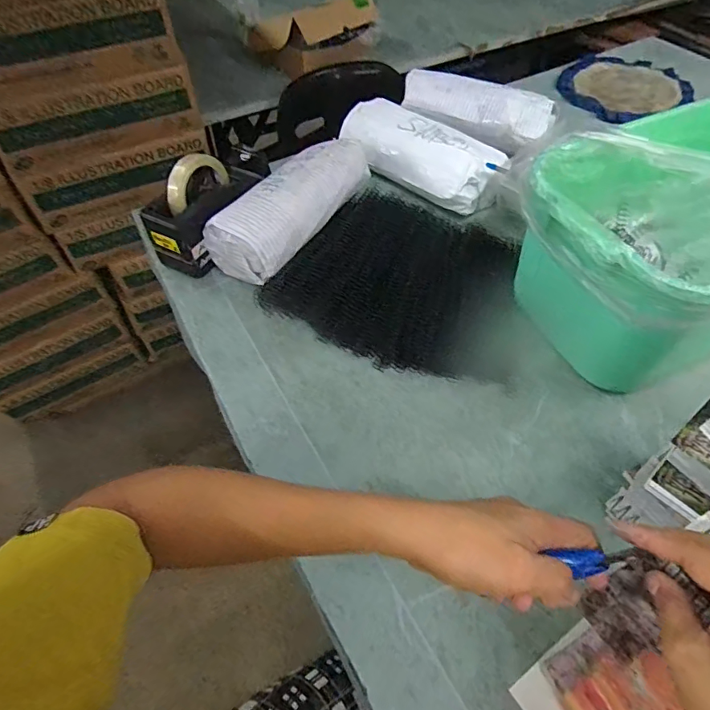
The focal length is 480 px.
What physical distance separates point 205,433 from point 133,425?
26.5 cm

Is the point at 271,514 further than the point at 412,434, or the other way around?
the point at 412,434

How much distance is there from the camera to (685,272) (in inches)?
19.76

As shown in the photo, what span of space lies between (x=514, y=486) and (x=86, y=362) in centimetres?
147.6

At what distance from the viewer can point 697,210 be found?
1.817ft

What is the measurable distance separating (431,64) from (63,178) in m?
1.08

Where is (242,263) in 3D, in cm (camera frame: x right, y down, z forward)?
(-15.3, -12.3, 65.4)

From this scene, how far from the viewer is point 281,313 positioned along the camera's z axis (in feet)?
2.07

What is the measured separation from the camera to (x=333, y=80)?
127.3 centimetres

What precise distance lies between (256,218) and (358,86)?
87.0 cm

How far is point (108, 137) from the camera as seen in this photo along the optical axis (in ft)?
3.64

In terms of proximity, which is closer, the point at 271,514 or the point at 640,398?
the point at 271,514

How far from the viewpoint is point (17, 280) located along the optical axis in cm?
126.2

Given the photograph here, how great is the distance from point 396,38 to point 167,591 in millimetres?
1683

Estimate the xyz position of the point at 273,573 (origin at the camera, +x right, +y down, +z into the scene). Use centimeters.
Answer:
(-22.0, 59.0, 130.1)

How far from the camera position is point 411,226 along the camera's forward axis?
657mm

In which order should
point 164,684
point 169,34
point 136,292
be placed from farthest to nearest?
point 136,292 → point 164,684 → point 169,34

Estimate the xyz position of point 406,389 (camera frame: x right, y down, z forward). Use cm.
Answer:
(5.9, 4.0, 55.4)

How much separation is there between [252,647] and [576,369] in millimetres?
1147

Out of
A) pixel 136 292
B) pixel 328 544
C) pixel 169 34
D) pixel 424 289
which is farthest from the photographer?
pixel 136 292

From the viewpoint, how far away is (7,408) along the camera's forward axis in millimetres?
1623

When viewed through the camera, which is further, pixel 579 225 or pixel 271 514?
pixel 579 225

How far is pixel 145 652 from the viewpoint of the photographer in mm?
1208
